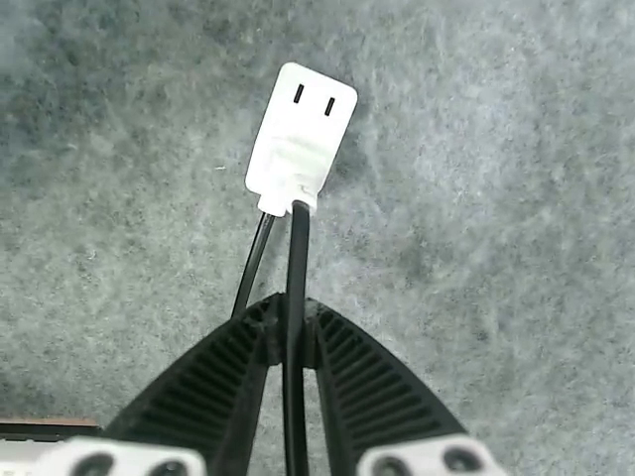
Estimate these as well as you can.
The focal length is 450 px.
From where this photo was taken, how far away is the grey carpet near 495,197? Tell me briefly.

The grey carpet near 495,197 lies at roughly 20 centimeters from the camera.

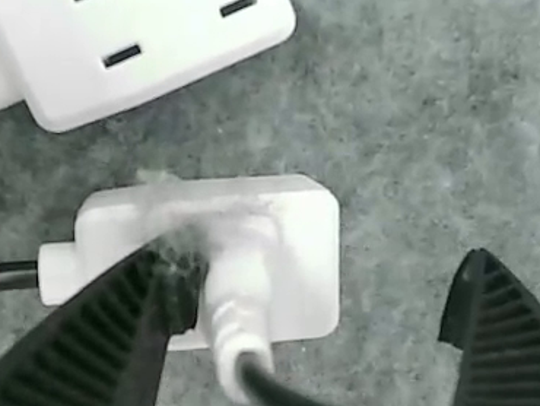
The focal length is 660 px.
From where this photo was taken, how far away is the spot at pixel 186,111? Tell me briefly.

The spot at pixel 186,111 lies at roughly 13 centimeters from the camera.

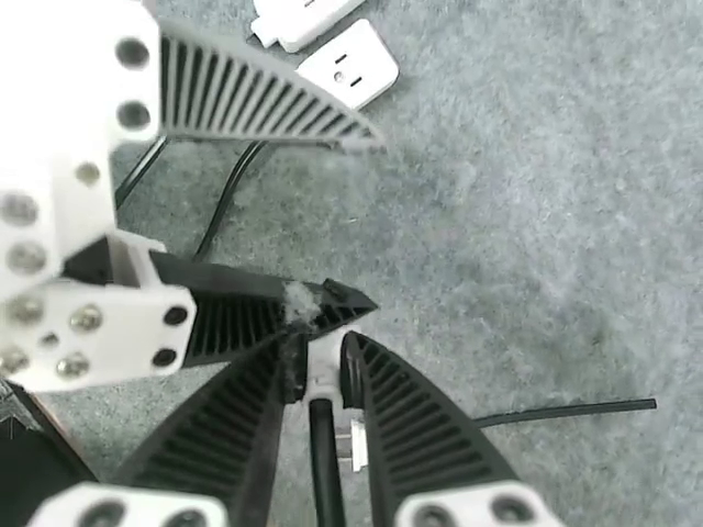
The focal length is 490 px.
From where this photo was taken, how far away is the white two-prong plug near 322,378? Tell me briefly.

The white two-prong plug near 322,378 lies at roughly 12 centimeters from the camera.

